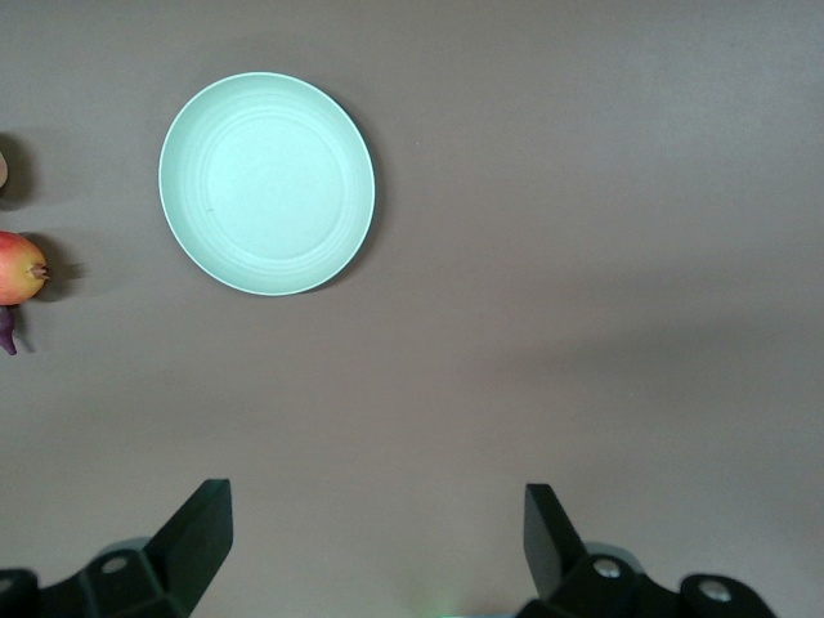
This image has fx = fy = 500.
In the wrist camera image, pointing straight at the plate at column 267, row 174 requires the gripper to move up.
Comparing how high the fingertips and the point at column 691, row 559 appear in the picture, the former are higher.
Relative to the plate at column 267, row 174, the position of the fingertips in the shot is lower.
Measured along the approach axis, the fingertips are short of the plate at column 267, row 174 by 392 millimeters.
